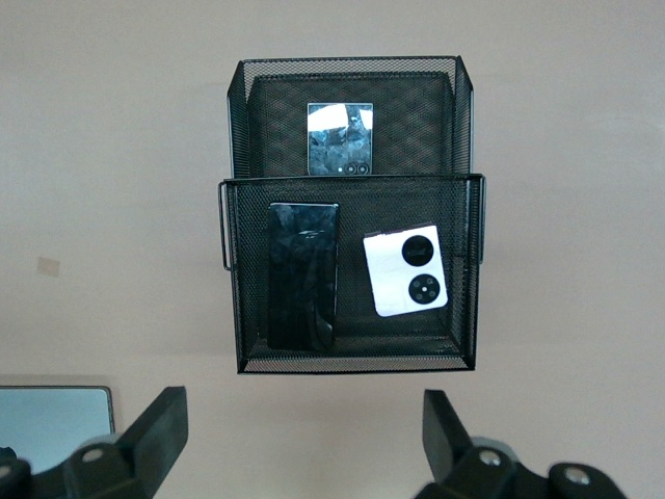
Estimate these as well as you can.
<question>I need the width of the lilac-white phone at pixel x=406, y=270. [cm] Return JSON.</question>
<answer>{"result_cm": 7.4}</answer>
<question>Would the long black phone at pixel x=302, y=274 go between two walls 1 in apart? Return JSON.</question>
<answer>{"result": false}</answer>
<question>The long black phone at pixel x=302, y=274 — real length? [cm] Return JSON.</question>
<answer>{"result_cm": 15.2}</answer>
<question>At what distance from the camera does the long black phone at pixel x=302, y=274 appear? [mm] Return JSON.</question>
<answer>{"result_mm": 410}</answer>
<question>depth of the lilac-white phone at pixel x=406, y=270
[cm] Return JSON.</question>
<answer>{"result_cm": 40.5}</answer>
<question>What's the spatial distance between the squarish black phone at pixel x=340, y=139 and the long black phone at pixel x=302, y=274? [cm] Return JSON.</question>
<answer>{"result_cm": 20.3}</answer>
